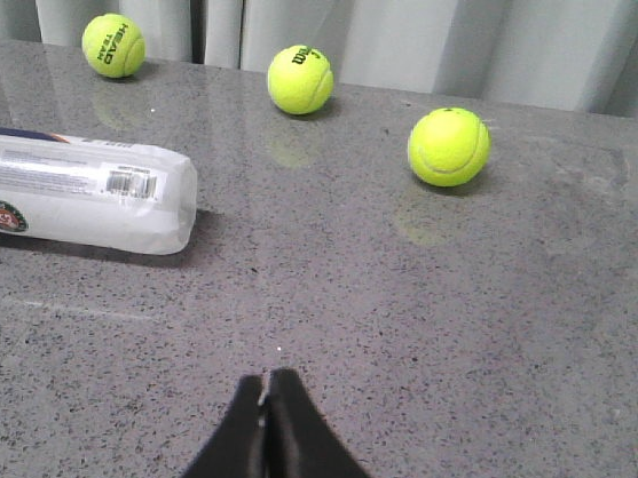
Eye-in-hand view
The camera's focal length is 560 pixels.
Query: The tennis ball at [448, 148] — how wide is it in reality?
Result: About 6.6 centimeters across.
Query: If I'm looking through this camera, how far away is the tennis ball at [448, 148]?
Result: Its depth is about 46.6 centimeters.
